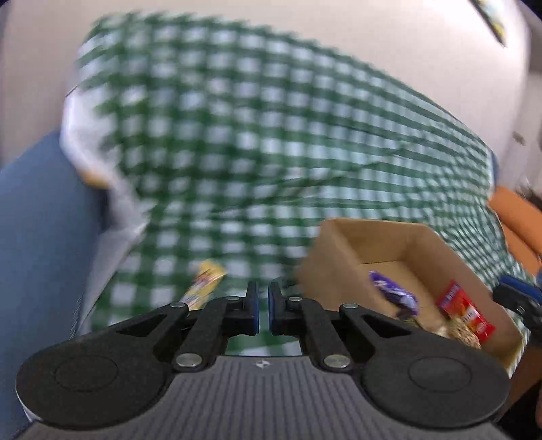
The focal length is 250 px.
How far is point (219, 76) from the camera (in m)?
0.431
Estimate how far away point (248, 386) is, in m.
0.051
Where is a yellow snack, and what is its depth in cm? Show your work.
Pixel: (203, 284)
Endpoints: (194, 279), (211, 292)
Apparent size = √((211 - 194)² + (292 - 279)²) = 21 px
Real size ≈ 2.9 cm
Distance from the camera = focal length × real size / apparent size = 250 × 2.9 / 21 = 34.5 cm
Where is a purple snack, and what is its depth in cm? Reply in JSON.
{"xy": [393, 291], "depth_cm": 37.2}
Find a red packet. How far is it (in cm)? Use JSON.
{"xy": [464, 315], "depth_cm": 32.9}
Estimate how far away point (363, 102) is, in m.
0.557
